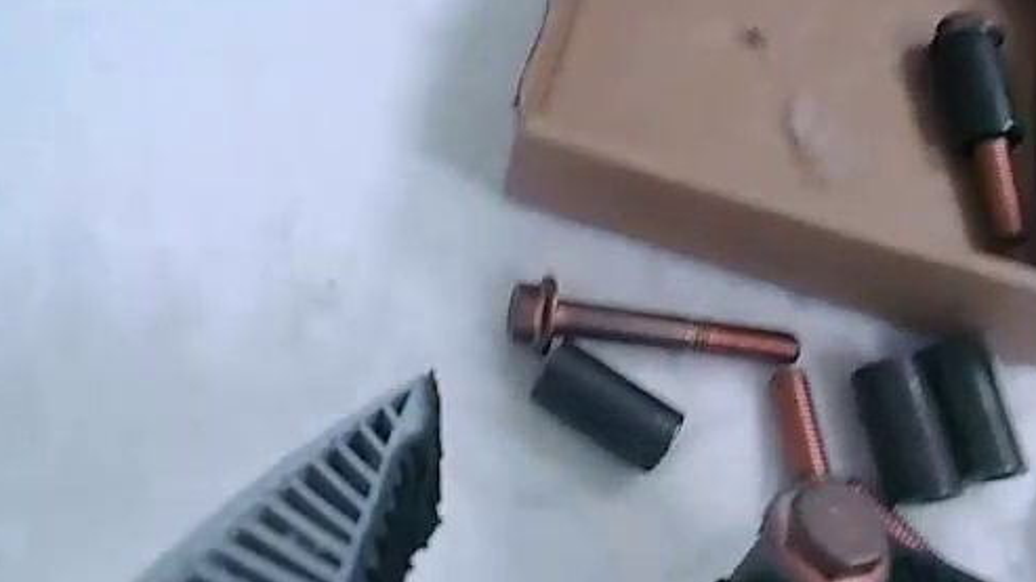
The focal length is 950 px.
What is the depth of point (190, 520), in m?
0.215
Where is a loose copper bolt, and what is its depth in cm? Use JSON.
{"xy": [650, 326], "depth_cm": 23.9}
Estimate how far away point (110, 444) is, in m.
0.221
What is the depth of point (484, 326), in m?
0.246
